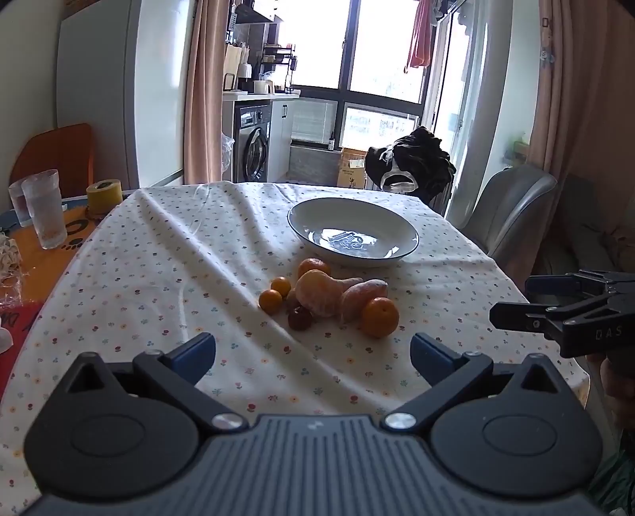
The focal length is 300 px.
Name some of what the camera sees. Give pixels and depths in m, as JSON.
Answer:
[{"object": "whole tangerine", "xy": [380, 317], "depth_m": 0.292}, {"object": "desk", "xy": [167, 258], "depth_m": 0.378}, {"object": "bowl", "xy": [353, 232], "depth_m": 0.495}]

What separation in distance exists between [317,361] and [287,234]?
25.2 centimetres

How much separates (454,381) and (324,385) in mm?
192

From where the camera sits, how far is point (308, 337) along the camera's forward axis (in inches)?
11.79

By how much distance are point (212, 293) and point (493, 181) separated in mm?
1366

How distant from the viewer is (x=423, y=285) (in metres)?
0.400

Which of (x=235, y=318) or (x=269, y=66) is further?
(x=269, y=66)

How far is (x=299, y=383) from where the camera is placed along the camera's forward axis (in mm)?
247

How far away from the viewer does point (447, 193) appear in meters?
1.365

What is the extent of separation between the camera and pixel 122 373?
75 mm

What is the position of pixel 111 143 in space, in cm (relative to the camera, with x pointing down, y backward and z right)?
(-45.8, -85.2, -76.4)

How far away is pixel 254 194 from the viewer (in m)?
0.602

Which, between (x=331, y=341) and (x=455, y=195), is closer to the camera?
(x=331, y=341)

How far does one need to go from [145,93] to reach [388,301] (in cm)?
108.2

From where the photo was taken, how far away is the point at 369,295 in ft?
1.027

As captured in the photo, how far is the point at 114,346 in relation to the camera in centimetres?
24.3

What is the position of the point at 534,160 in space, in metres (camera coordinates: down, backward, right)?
(-0.481, -1.017, 1.019)

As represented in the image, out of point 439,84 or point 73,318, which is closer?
point 73,318
